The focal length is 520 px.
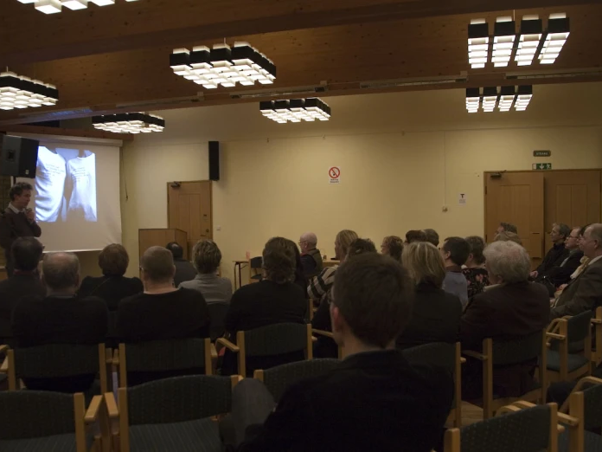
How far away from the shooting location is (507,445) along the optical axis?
167 cm

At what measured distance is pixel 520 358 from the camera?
294 cm

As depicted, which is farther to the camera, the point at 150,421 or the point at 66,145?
the point at 66,145

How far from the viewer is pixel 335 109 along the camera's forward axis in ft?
32.5

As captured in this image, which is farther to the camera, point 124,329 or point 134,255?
point 134,255

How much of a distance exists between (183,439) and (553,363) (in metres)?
2.52

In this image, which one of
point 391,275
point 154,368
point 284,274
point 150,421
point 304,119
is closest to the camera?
point 391,275

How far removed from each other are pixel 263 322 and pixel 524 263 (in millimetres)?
1575

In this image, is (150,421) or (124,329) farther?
(124,329)

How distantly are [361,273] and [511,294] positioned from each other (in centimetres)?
193

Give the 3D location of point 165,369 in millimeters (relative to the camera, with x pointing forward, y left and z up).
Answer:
(2772, 715, -757)

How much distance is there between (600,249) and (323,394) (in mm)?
3745

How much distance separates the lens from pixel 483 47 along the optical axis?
4963 millimetres

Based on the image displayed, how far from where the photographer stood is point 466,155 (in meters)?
9.32

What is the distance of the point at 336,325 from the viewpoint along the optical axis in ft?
4.52

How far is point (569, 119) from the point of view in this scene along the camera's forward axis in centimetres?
894

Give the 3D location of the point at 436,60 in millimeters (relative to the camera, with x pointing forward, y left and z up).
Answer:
(6430, -1681, 2057)

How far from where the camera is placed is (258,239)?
10.5 metres

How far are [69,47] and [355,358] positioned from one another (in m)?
5.24

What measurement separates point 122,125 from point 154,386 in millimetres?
8104

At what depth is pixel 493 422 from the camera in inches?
64.2

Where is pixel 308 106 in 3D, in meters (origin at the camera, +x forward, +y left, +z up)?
(8.26, -0.12, 1.90)

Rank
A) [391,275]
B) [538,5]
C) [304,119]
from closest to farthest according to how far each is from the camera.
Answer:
[391,275], [538,5], [304,119]
